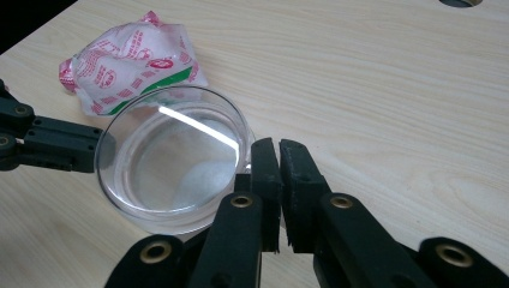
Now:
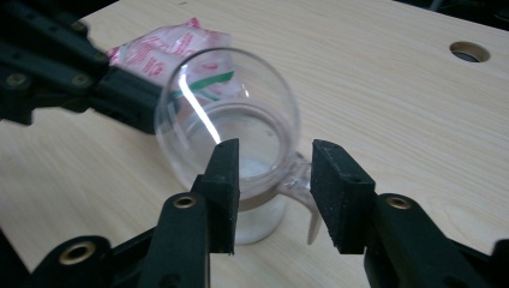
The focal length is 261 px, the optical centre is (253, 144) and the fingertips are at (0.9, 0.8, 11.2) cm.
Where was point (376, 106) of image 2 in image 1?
[360, 76]
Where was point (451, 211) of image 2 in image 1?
[457, 185]
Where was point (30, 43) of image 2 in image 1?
out of view
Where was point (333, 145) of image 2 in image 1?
[296, 144]
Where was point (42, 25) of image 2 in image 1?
out of view
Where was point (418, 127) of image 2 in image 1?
[410, 94]
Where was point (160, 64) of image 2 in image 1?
[110, 72]
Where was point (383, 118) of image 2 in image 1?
[369, 89]
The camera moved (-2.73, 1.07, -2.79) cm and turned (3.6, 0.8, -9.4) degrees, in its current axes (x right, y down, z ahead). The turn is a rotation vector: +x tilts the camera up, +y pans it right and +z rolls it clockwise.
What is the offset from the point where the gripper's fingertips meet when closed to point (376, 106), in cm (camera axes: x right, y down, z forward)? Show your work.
Same point in image 1: (360, 76)
Lens distortion: small
Without the rotation = (360, 76) rotated by (-3.6, -0.8, 9.4) degrees = (363, 111)
Shift in x = 363 - 376 = -13 px
Pixels from centre = 363 - 253 = 110 px
Depth = (focal length * move right - pixels from centre * move ahead) / shift = (261 * (-2.73) - 110 * (-2.79)) / (-13) = (-712.53 - (-306.9)) / (-13) = -405.63 / (-13) = 31.2 cm
Right of the camera = (x - centre x) * depth / focal length = (376 - 253) * 31.2 / 261 = 14.7 cm
Down from the camera = (y - centre y) * depth / focal length = (106 - 144) * 31.2 / 261 = -4.5 cm
From the fingertips = (right, down, depth) - fingertips = (14.7, -4.5, 31.2) - (0.9, 0.8, 11.2) = (13.8, -5.3, 20.0) cm
Would the fingertips close on that exact spot? no
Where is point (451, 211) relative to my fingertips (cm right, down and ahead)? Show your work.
Same point in image 1: (457, 185)
Lens distortion: small
Without the rotation = (457, 185) rotated by (-3.6, -0.8, 9.4) degrees = (444, 234)
Shift in y = 234 - 211 = 23 px
Pixels from centre = 234 - 144 = 90 px
Depth = (focal length * move down - pixels from centre * move ahead) / shift = (261 * 1.07 - 90 * (-2.79)) / 23 = (279.27 - (-251.1)) / 23 = 530.37 / 23 = 23.1 cm
Right of the camera: about 17.8 cm
Down from the camera: about 6.0 cm
From the fingertips = (right, down, depth) - fingertips = (17.8, 6.0, 23.1) - (0.9, 0.8, 11.2) = (16.9, 5.2, 11.9) cm
Would the fingertips close on that exact spot? no
